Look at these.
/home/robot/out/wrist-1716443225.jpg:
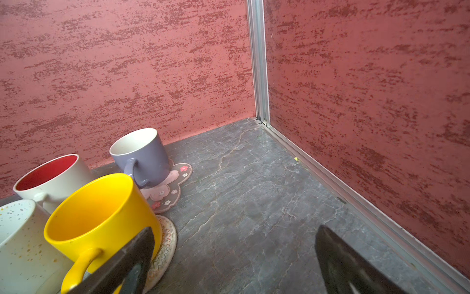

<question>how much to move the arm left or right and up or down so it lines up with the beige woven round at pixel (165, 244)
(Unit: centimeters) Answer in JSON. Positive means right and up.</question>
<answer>{"right_cm": -9.0, "up_cm": -13.3}</answer>
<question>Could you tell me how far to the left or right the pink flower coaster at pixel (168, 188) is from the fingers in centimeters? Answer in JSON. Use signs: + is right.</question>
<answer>{"right_cm": -12.2}</answer>
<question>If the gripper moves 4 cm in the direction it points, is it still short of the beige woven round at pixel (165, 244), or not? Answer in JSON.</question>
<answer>{"value": true}</answer>
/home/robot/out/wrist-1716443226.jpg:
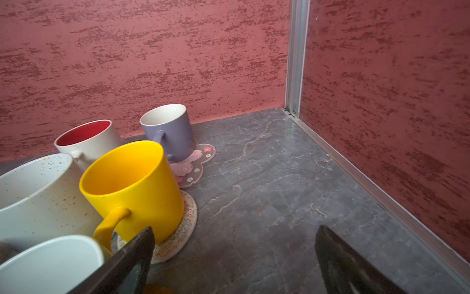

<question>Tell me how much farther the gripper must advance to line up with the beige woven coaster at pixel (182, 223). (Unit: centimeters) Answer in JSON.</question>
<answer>{"value_cm": 9.2}</answer>
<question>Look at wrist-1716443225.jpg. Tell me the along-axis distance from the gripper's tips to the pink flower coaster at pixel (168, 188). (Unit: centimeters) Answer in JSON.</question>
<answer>{"value_cm": 19.1}</answer>
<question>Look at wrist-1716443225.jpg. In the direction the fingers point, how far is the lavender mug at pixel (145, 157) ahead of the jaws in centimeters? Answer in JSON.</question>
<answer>{"value_cm": 19.2}</answer>
